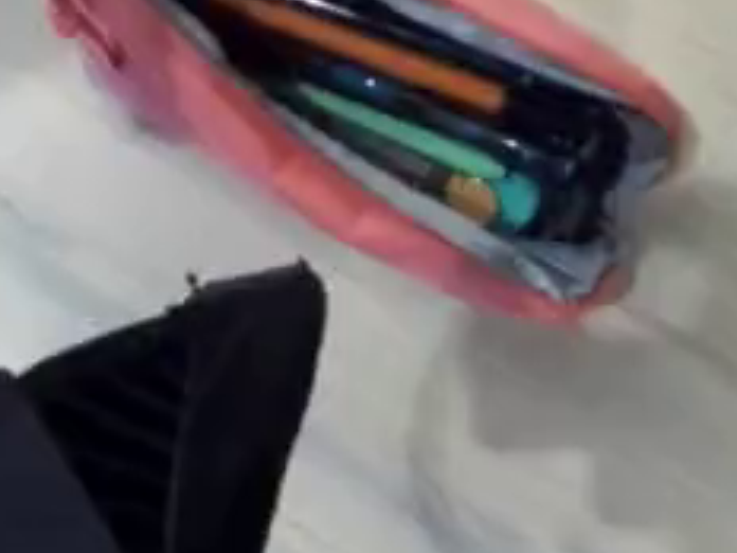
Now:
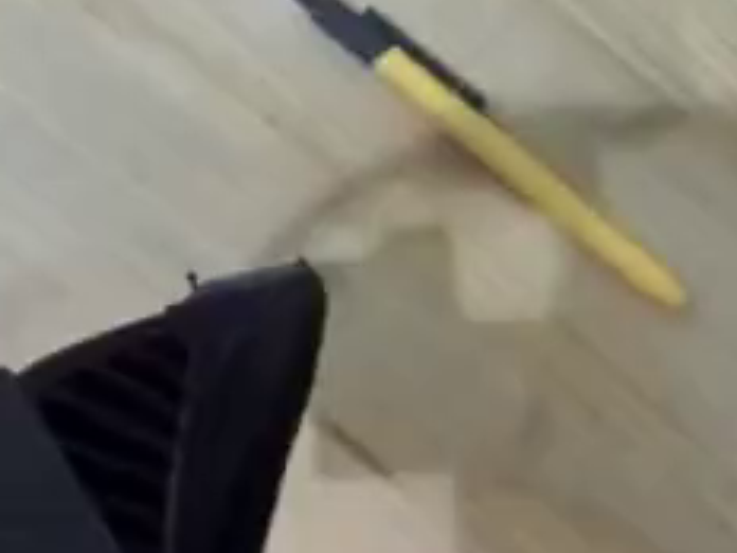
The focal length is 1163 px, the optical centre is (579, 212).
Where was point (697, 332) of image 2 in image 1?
out of view
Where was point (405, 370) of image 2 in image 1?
out of view
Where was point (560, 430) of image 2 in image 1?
out of view
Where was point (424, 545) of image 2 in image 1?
out of view
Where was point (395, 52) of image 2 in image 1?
out of view
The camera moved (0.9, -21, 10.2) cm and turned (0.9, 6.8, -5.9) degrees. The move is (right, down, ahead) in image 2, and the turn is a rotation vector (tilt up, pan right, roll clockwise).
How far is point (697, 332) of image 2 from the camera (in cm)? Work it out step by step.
In image 1: out of view, so can't triangulate
Depth by eye ≈ 34.9 cm
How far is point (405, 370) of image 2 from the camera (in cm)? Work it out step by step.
In image 1: out of view, so can't triangulate
Depth by eye ≈ 34.1 cm
